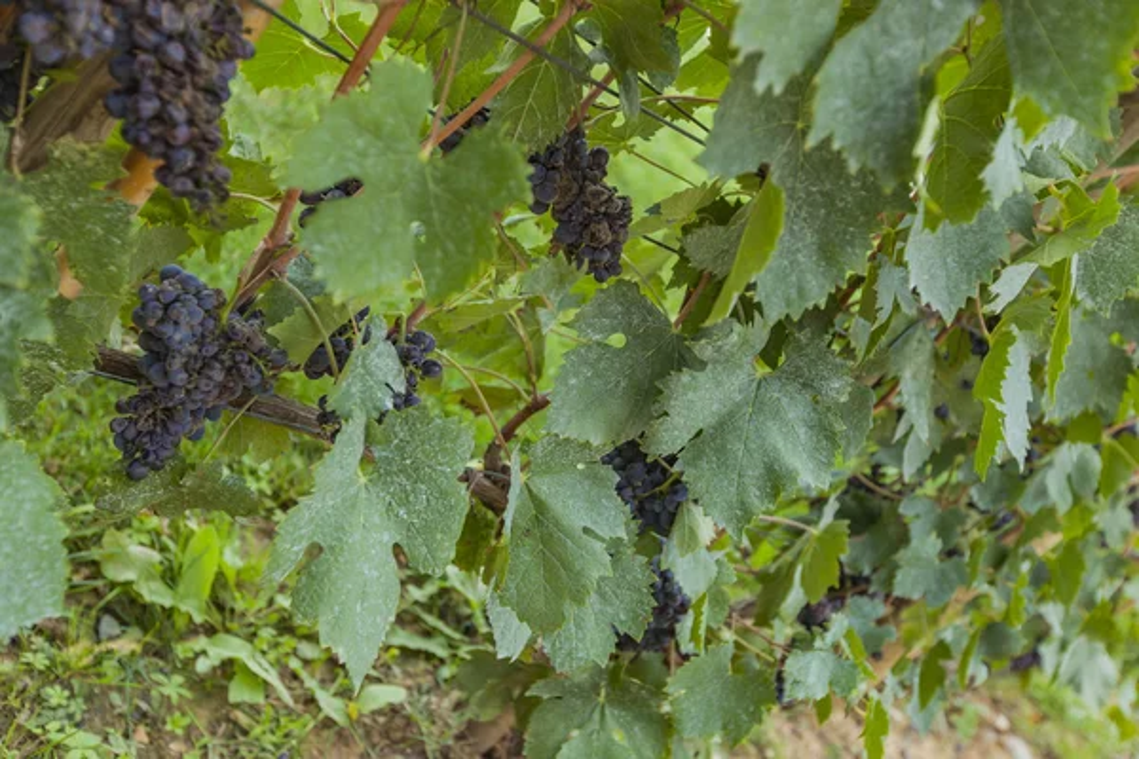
Q: How do the vine stem at [316, 321] and the brown twig at [511, 431] compare, which is closer to the camera? Answer in a sentence.
A: Comparing how far the vine stem at [316, 321] and the brown twig at [511, 431] are from the camera, the nearer is the vine stem.
Q: Edge to edge, how wide is the bunch of purple grapes at [186, 369] (cm)? Answer in a sentence.
A: For the bunch of purple grapes at [186, 369], the width is 8.5 cm.
Q: Roughly how far is the brown twig at [511, 431] from the bunch of purple grapes at [186, 369] in the actual scene (cm)? Answer in a sentence.
A: A string stretched from the brown twig at [511, 431] to the bunch of purple grapes at [186, 369] would measure 31.8 cm.
